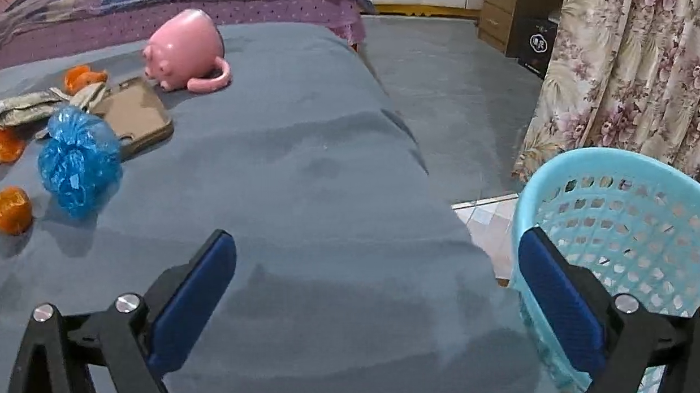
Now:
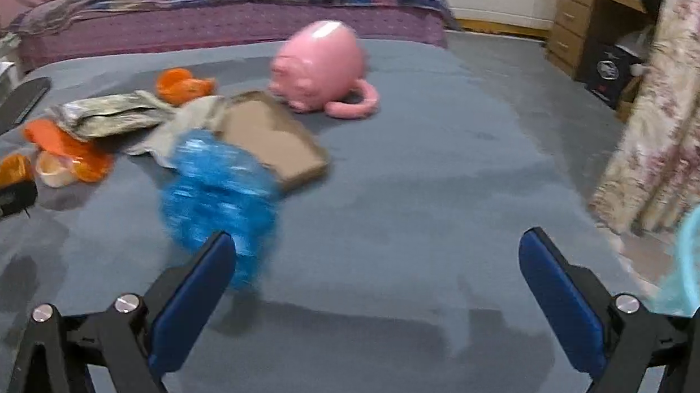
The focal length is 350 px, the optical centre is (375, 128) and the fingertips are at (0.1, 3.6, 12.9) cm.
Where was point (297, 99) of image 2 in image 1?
[163, 79]
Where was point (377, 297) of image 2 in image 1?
[178, 229]
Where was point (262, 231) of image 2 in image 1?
[103, 177]
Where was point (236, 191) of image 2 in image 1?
[84, 147]
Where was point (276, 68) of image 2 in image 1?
[145, 54]
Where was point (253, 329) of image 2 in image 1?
[88, 253]
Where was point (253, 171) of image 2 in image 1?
[99, 131]
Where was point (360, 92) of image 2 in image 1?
[218, 69]
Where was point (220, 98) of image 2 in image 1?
[102, 84]
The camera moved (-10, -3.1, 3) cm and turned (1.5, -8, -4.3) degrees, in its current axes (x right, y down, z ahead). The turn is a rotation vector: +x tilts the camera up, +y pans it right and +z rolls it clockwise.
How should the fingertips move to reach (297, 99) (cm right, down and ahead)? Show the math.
In image 1: (163, 79)
Lens distortion: too large to triangulate
Estimated depth ≈ 31.1 cm
Right of the camera = (x − centre x) × depth / focal length = (297 − 375) × 31.1 / 350 = -6.9 cm
Down from the camera = (y − centre y) × depth / focal length = (99 − 128) × 31.1 / 350 = -2.6 cm
Offset = (right, down, depth) − fingertips = (-6.9, -2.6, 31.1) − (0.1, 3.6, 12.9) = (-7.0, -6.2, 18.2) cm
Between the fingers? no
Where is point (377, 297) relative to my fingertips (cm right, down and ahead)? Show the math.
In image 1: (178, 229)
Lens distortion: too large to triangulate
Estimated depth ≈ 16.5 cm
Right of the camera ≈ 0.1 cm
Down from the camera ≈ 8.7 cm
Offset = (right, down, depth) − fingertips = (0.1, 8.7, 16.5) − (0.1, 3.6, 12.9) = (0.0, 5.1, 3.6) cm
Between the fingers? no
